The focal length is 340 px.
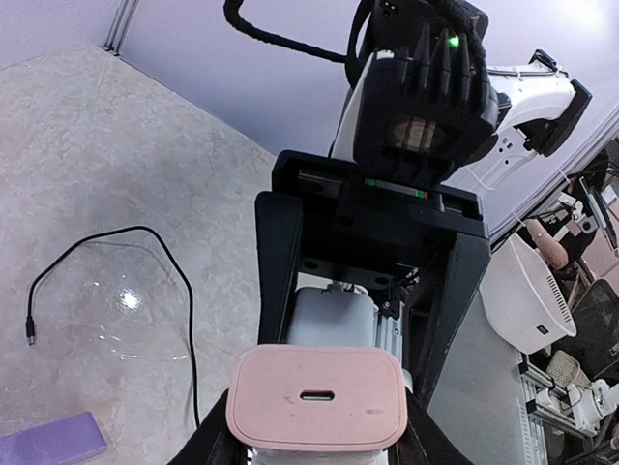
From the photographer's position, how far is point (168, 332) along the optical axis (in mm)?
325

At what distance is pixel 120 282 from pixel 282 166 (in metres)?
0.27

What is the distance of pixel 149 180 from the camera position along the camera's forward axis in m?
0.44

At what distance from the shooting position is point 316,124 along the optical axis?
689mm

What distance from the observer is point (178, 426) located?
0.873 feet

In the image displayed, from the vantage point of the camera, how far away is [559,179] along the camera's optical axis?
2.044 feet

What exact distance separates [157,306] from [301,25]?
0.56 meters

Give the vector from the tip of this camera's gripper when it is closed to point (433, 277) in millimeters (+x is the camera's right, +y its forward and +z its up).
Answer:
(56, 56, 30)

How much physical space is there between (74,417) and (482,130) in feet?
0.97

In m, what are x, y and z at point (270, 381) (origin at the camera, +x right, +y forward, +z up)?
(-0.010, 0.076, -0.035)

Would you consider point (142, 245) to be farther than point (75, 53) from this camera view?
No

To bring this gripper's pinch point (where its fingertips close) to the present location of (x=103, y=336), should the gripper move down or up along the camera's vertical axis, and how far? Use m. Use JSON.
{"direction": "down", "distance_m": 0.049}

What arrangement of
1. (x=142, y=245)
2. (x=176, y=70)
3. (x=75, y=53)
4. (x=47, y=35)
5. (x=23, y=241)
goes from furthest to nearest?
(x=176, y=70), (x=75, y=53), (x=47, y=35), (x=142, y=245), (x=23, y=241)

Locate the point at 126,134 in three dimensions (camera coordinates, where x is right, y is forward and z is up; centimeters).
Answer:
(-29.0, 47.0, 15.6)

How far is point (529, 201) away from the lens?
679 mm

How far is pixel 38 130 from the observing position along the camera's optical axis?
1.201ft

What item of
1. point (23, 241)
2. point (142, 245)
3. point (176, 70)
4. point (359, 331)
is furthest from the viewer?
point (176, 70)

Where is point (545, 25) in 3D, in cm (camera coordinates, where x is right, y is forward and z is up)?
(46.1, 46.9, 40.5)

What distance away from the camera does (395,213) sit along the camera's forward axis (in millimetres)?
147

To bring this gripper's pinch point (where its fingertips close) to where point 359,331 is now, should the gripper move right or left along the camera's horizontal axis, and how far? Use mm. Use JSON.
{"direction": "right", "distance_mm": 18}

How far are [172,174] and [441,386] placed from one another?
1.775ft

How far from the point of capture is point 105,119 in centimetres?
46.1

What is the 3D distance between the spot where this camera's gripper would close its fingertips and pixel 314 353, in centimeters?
2.4

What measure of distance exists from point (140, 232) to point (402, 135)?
0.36 metres

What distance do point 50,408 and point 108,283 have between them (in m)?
0.15

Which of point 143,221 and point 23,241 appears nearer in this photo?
point 23,241

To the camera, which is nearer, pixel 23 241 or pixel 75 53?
pixel 23 241
